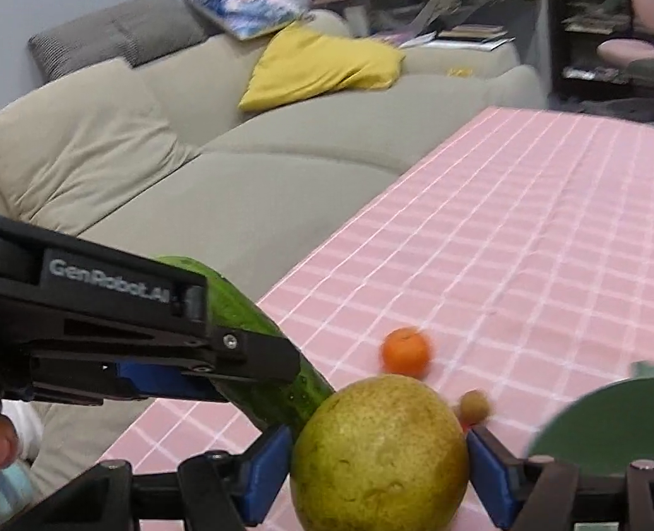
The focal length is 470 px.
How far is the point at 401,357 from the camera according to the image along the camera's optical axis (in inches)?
14.50

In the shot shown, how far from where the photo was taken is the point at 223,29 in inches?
54.75

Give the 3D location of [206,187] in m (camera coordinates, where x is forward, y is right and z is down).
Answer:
(0.871, -0.229, -0.151)

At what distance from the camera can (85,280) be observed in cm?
9.2

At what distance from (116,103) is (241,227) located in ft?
1.850

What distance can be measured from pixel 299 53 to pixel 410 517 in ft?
4.753

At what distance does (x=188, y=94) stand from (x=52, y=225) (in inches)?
22.93

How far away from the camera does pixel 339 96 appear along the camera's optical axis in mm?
1232

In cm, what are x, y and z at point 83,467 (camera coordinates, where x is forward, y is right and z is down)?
(40.7, -25.8, 19.6)

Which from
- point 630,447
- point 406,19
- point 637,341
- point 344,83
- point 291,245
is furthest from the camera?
point 406,19

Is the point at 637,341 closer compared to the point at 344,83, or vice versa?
the point at 637,341

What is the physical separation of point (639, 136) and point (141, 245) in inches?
36.30

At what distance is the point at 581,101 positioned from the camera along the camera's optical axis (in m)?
2.142

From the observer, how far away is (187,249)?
26.76 inches

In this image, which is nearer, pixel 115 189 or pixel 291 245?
pixel 291 245

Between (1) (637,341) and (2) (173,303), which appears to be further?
(1) (637,341)

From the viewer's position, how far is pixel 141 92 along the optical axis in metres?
1.058

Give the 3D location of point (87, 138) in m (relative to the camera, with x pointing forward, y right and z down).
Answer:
(0.904, -0.521, -0.285)

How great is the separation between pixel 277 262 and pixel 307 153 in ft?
1.334

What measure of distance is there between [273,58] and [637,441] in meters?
1.400

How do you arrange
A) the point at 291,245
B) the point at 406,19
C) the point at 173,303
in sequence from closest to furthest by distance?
1. the point at 173,303
2. the point at 291,245
3. the point at 406,19

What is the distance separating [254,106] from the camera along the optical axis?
1.309m

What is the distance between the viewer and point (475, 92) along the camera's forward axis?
1.168m
